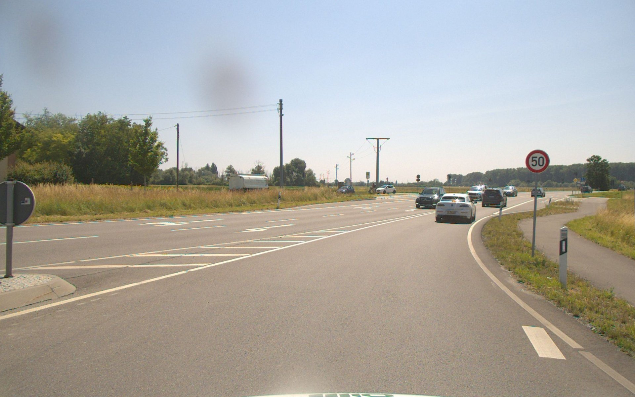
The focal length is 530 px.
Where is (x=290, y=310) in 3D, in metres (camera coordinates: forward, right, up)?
(6.82, -0.41, -1.40)

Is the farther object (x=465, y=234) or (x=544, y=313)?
(x=465, y=234)

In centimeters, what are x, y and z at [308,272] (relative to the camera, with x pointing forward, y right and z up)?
(993, -27, -137)

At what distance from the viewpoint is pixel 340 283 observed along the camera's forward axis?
887 cm

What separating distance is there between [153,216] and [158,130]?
10976mm

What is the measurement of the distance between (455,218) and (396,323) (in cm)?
2115

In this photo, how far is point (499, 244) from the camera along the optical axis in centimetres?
1686

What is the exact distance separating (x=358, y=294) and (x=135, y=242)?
7.84 m

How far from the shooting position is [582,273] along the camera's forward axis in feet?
40.5

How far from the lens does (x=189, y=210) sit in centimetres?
2969

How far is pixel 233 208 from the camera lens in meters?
31.2

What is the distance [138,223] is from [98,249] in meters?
8.01

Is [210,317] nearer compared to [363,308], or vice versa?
[210,317]

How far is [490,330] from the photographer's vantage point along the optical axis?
20.6 feet

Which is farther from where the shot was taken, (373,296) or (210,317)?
(373,296)

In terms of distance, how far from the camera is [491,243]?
1640 centimetres

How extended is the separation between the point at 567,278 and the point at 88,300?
29.7ft

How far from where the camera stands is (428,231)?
2076 centimetres

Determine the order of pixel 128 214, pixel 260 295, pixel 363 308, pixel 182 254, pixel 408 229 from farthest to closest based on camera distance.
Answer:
1. pixel 128 214
2. pixel 408 229
3. pixel 182 254
4. pixel 260 295
5. pixel 363 308

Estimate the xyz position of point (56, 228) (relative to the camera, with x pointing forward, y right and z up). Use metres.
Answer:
(16.68, -8.31, -0.97)

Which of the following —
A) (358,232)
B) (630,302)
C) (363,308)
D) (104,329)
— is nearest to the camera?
(104,329)

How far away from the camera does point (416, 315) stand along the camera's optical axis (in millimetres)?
6891

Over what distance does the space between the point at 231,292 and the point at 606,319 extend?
16.7ft
